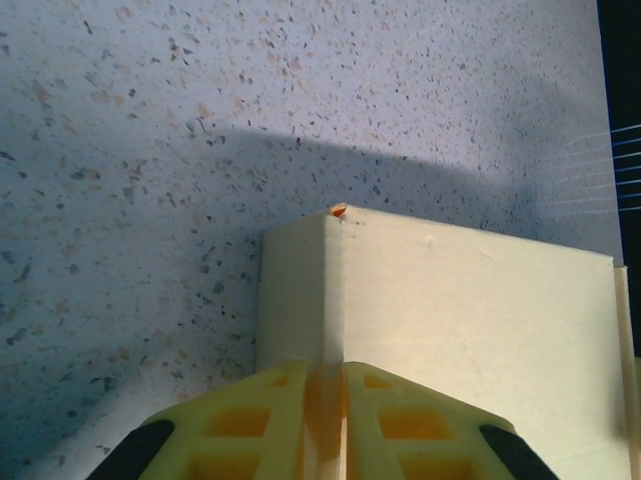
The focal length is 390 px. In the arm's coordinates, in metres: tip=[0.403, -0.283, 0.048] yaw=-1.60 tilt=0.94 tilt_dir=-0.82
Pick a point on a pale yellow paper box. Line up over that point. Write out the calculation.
Pale yellow paper box: pixel (451, 330)
Where the gripper would land: (325, 382)
Offset right in the image ≈ 0.046 m
Offset up in the image ≈ 0.009 m
Image right, in the arm's axes = (cos(yaw), sin(yaw)) = (cos(-1.60), sin(-1.60)) = (-0.029, -1.000)
Image up, in the arm's axes = (-sin(yaw), cos(yaw)) = (1.000, -0.029)
Move = offset right · image right + offset up · image up = 0.046 · (-0.029, -1.000) + 0.009 · (1.000, -0.029) = (0.008, -0.046) m
New position = tip + move = (0.403, -0.283) + (0.008, -0.046) = (0.411, -0.329) m
Length of the move = √(0.008² + (-0.046)²) = 0.047 m
Lined up before the move (within 0.02 m)? 0.047 ≥ 0.02, so no
